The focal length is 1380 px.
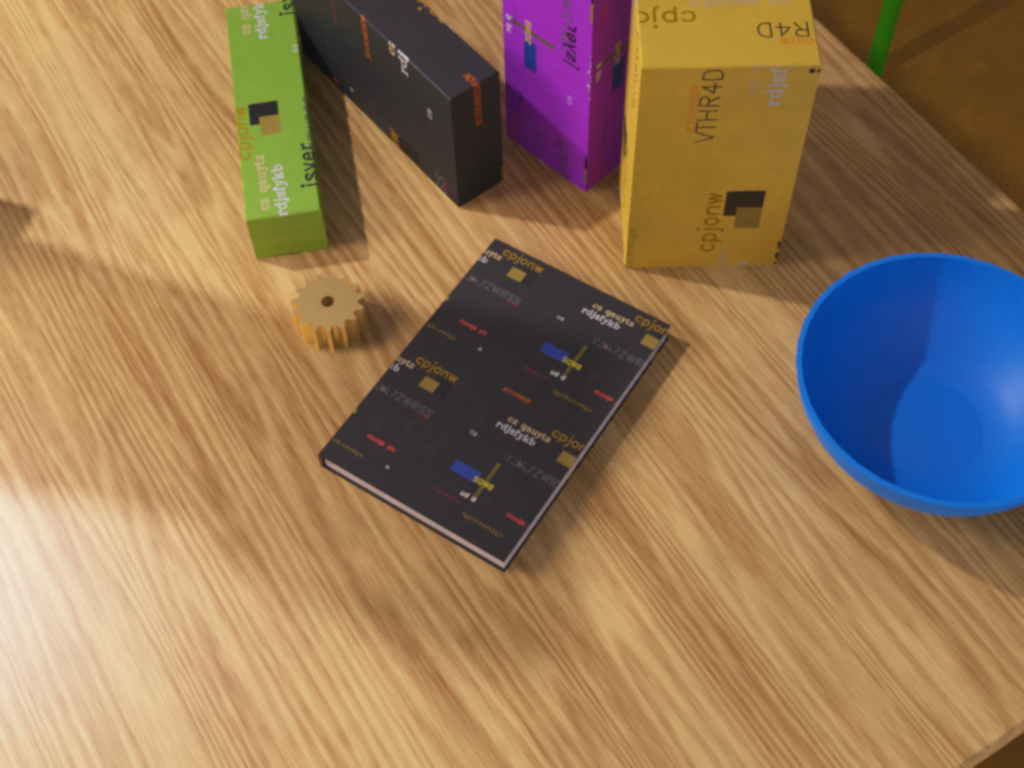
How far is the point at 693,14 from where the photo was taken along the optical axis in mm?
713

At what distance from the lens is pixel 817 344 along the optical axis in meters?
0.76

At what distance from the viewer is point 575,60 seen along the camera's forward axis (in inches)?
30.75

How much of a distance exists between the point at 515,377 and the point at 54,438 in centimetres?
26.1

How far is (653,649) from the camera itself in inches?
27.65

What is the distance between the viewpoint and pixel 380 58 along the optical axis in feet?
2.72

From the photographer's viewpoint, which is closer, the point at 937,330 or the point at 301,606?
the point at 301,606

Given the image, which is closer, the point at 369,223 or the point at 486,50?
the point at 369,223

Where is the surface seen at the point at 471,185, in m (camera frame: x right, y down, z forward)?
(-0.025, -0.122, 0.852)

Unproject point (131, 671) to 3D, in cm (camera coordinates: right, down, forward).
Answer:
(-19.3, 14.6, 70.1)

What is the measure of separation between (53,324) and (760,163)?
1.380ft

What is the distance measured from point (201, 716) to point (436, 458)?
18.0cm

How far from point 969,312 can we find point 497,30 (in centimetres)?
37.4

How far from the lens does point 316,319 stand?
79.1 centimetres

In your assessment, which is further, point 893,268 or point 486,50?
point 486,50

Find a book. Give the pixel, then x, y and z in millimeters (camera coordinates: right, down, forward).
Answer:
(496, 402), at (-9, 10, 767)

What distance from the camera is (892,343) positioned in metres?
0.78

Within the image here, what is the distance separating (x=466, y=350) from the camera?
786mm
